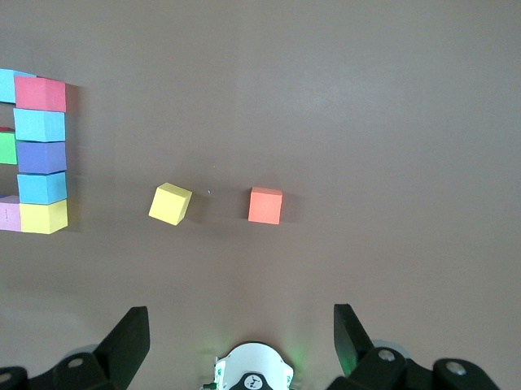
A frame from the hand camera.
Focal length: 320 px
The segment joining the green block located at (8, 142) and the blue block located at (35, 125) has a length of 7.1 cm.
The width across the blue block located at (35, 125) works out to 5.8 cm.
